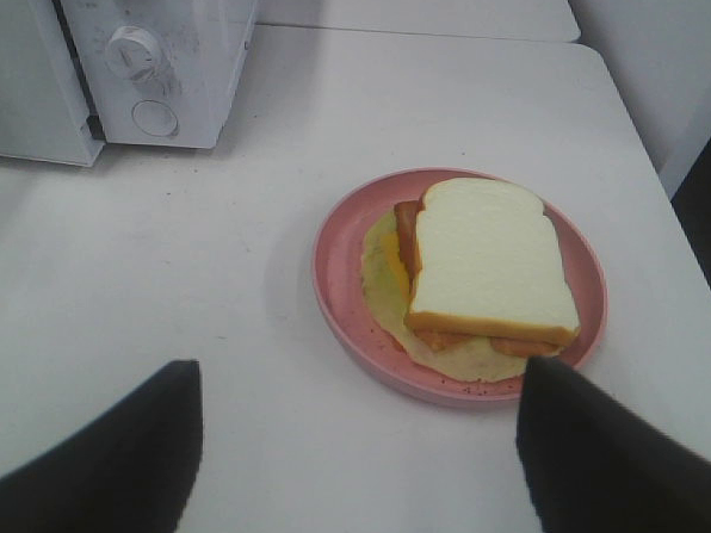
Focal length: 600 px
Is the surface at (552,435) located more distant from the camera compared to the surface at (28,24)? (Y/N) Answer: N.
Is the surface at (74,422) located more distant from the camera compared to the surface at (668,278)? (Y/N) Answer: N.
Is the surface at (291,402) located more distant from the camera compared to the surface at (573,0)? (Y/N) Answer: N.
